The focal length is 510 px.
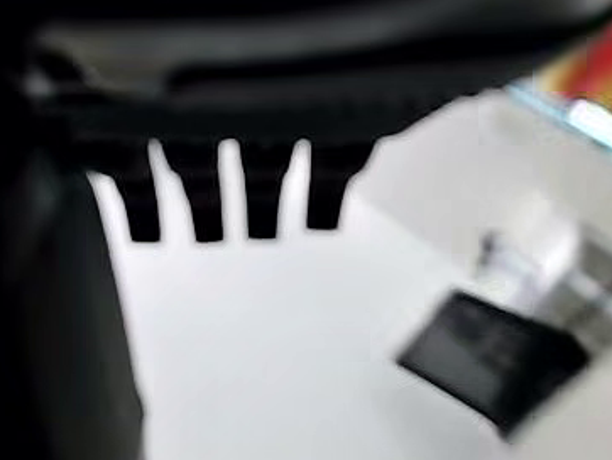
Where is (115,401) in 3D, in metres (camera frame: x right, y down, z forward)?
(-0.026, 0.023, 0.066)

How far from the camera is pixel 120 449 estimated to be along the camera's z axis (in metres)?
0.066

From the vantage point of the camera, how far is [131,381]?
2.78 inches

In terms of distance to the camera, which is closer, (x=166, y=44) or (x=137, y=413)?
(x=166, y=44)

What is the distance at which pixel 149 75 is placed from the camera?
5.5cm

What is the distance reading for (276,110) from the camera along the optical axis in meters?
0.065

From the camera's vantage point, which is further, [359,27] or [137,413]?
[137,413]

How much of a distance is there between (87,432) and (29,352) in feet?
0.044

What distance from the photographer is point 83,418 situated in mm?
60

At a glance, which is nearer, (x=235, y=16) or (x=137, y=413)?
(x=235, y=16)

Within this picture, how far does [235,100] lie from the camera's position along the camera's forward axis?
61 mm

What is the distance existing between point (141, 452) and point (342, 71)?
6.0 centimetres

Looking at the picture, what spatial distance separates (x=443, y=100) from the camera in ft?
0.219

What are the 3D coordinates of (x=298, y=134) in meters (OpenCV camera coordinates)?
(-0.001, -0.013, 0.072)

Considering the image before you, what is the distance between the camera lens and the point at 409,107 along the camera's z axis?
67 mm

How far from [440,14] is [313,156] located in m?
0.097

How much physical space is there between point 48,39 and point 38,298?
0.090 feet

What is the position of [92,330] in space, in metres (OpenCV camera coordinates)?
(-0.027, 0.013, 0.062)

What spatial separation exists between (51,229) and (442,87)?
0.162ft

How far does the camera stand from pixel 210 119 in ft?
0.213
